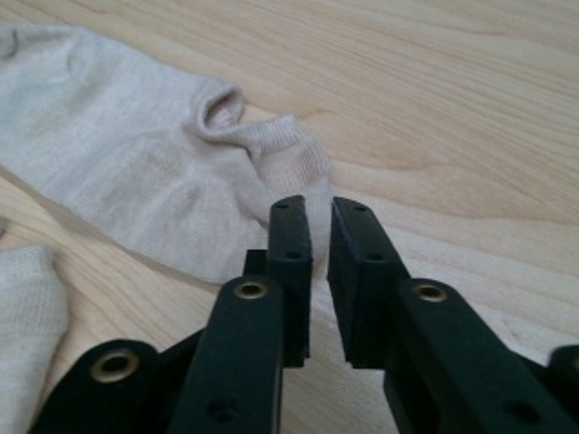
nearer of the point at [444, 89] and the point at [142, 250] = point at [142, 250]
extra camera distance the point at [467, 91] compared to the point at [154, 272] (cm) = 4.6
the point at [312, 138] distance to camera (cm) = 15.6
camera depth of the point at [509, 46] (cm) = 19.5
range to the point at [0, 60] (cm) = 18.2
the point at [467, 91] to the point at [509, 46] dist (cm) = 4.3
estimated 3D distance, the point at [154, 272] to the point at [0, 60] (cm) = 13.9
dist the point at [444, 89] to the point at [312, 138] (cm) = 7.0
